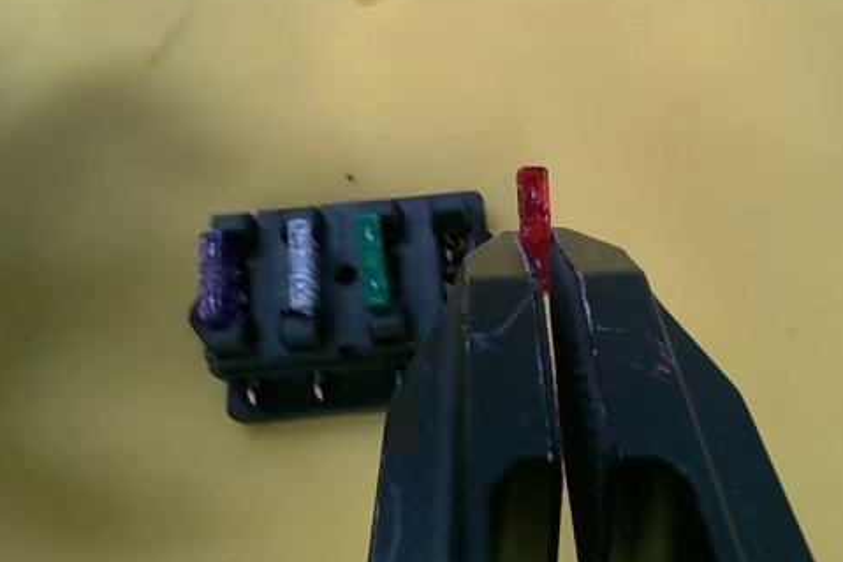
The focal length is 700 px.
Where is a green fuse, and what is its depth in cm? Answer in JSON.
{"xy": [372, 245], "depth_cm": 14.9}
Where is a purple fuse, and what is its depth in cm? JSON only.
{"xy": [219, 279], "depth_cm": 14.4}
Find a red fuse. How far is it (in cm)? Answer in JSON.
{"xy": [535, 226], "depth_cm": 9.4}
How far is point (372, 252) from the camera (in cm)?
14.9
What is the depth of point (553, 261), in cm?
8.7
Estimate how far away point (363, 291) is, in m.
0.147
